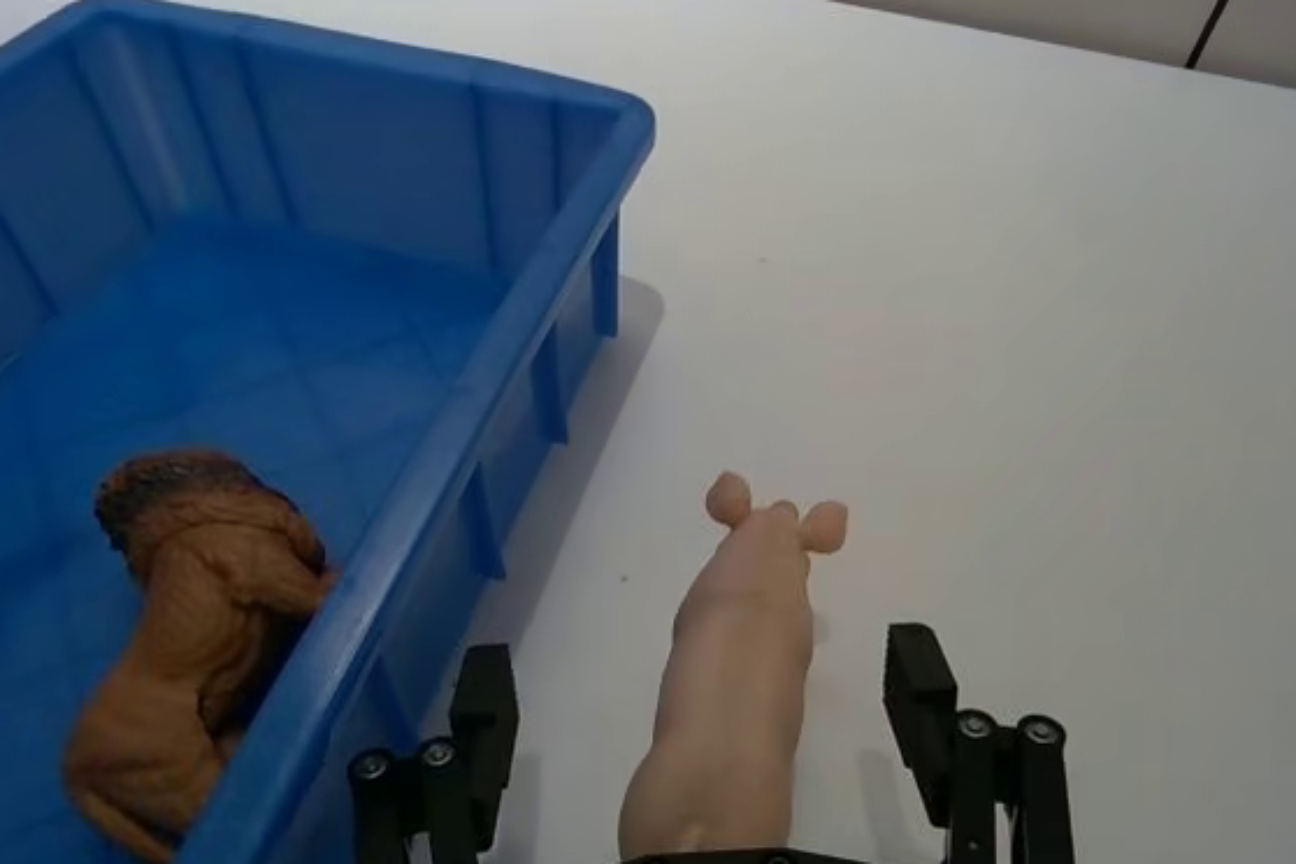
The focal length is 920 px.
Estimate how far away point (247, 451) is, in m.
0.251
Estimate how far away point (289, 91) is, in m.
0.271
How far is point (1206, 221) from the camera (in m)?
0.356
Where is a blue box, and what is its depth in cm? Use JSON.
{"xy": [310, 252], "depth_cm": 30.5}
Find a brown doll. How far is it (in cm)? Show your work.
Pixel: (226, 560)
Opposite edges: (68, 791), (251, 475)
Apparent span = sqrt((251 - 68)^2 + (791 - 475)^2) = 365 px
True span ≈ 7.1 cm
Depth = focal length * true span / apparent span = 920 * 7.1 / 365 = 17.9 cm
